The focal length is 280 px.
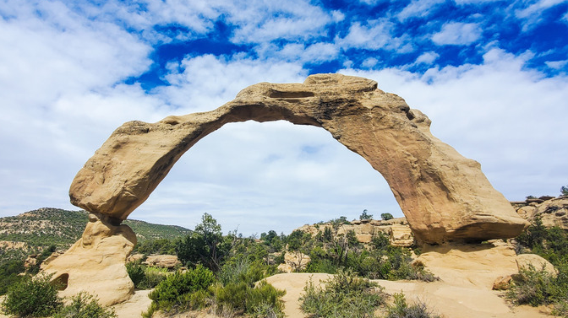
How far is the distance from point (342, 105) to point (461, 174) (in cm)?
514

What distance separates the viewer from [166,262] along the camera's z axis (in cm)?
2083

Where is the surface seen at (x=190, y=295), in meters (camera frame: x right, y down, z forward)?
(-2.40, 3.51, 6.98)

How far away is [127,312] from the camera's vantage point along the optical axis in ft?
23.9

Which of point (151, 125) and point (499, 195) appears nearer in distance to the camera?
point (499, 195)

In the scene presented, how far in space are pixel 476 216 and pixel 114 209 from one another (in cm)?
1232

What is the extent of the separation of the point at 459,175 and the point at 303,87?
23.3ft

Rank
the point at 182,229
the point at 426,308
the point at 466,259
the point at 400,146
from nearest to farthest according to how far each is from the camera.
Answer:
1. the point at 426,308
2. the point at 466,259
3. the point at 400,146
4. the point at 182,229

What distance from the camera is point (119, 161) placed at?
10.4 metres

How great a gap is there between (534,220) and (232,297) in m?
25.6

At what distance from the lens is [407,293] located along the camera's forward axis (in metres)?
7.04

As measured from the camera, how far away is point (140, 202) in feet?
35.6

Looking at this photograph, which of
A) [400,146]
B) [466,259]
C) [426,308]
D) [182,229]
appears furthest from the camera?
[182,229]

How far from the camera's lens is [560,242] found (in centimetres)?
1822

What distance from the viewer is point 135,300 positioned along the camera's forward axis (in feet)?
27.0

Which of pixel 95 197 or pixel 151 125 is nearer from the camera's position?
pixel 95 197

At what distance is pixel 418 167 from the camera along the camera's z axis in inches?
409

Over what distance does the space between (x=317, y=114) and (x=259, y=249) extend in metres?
14.8

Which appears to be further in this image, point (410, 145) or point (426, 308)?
point (410, 145)

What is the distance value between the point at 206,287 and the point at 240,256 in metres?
7.29

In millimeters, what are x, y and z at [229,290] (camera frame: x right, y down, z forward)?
(-1354, 3258, 6754)

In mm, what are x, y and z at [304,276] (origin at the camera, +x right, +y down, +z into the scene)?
(653, 3767, 8822)

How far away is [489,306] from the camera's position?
6.40 metres
